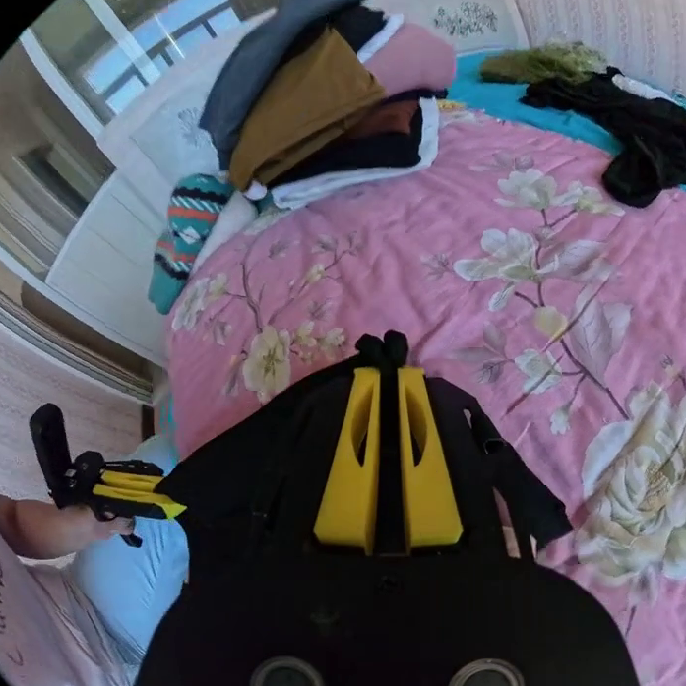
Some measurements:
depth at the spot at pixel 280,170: 361 millimetres.
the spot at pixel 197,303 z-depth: 489 millimetres.
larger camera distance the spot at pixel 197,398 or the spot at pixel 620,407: The spot at pixel 197,398.
